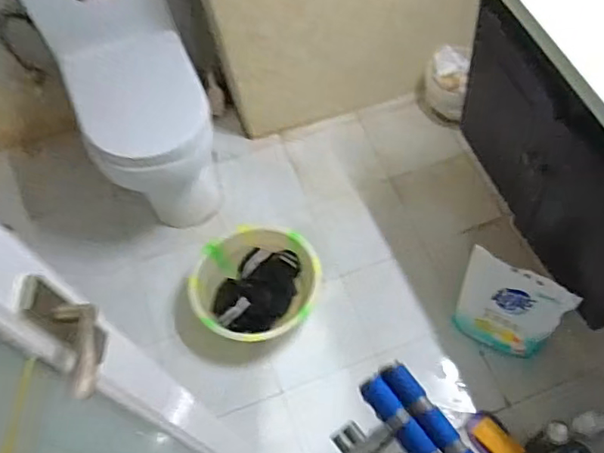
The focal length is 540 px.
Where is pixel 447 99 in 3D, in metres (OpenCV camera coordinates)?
(0.554, -0.463, 2.073)

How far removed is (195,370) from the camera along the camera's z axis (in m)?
1.629

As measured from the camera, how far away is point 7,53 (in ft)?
6.514

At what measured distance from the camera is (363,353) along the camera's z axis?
1.571 meters

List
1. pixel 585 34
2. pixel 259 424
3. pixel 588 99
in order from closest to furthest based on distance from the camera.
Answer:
pixel 588 99 → pixel 585 34 → pixel 259 424

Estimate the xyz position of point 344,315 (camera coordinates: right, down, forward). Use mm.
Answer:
(133, 275, 1626)

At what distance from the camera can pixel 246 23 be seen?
1760 millimetres

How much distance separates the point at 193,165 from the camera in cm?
187.2

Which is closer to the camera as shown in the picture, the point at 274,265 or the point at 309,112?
the point at 274,265

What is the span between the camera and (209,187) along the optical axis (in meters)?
2.027

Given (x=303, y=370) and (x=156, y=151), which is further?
(x=156, y=151)

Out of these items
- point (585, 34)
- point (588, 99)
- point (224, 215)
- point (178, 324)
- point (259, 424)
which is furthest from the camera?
point (224, 215)

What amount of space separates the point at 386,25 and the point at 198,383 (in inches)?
49.99

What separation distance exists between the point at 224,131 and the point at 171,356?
2.864ft

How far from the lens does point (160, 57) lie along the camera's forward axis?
1.785 m

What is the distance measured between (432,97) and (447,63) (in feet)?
0.479

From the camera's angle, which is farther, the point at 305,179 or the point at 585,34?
the point at 305,179

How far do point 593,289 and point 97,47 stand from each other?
4.890 feet

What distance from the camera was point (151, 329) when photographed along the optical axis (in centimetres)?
168.8

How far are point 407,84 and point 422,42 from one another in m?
0.169

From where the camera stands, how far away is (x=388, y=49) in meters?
1.941

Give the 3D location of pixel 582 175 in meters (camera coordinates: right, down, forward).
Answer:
(0.581, -0.107, 1.073)

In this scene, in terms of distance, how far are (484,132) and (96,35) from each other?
110.4 centimetres
